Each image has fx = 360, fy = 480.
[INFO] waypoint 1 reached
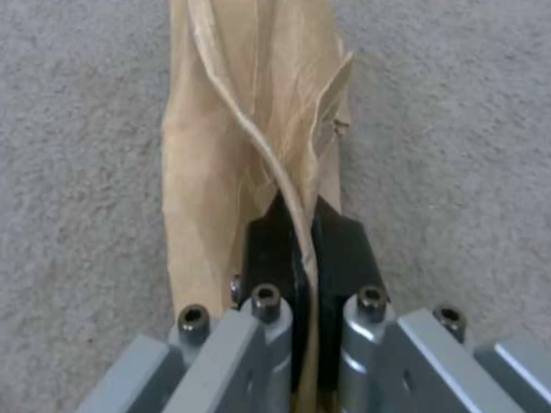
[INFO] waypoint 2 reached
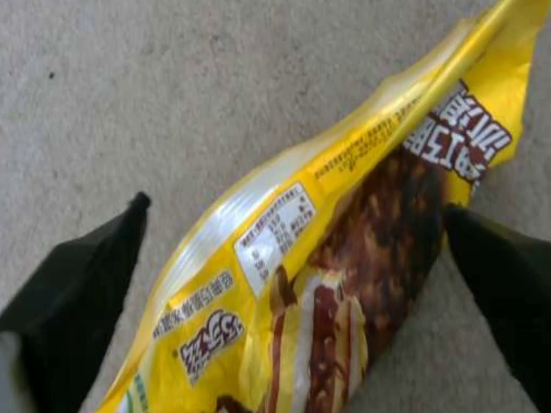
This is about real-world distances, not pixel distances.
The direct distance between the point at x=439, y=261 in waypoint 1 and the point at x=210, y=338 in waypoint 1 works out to 12 cm.
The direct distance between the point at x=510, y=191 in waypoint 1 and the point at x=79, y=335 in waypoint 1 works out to 19 cm.
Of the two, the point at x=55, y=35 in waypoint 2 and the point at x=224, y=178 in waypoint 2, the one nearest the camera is the point at x=224, y=178 in waypoint 2.
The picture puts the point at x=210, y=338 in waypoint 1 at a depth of 7 cm.
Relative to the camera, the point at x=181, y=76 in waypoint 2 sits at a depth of 18 cm.
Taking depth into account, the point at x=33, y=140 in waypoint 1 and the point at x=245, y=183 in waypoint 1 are 11 cm apart.
